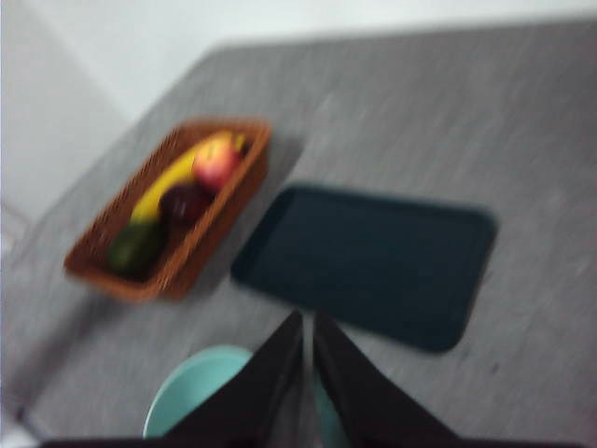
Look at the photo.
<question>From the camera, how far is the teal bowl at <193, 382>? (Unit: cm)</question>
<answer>Close to 38.1 centimeters.</answer>
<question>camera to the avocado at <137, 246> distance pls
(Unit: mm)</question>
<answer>Approximately 526 millimeters.</answer>
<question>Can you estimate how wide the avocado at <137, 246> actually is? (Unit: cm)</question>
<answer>I'd say 5.5 centimeters.</answer>
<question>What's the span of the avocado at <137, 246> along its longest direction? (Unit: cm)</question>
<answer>7.9 centimeters, roughly.</answer>
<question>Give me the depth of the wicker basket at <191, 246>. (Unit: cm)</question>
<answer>The wicker basket at <191, 246> sits about 47.3 centimeters away.</answer>
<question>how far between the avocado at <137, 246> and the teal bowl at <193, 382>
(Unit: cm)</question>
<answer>Just about 21.4 centimeters.</answer>
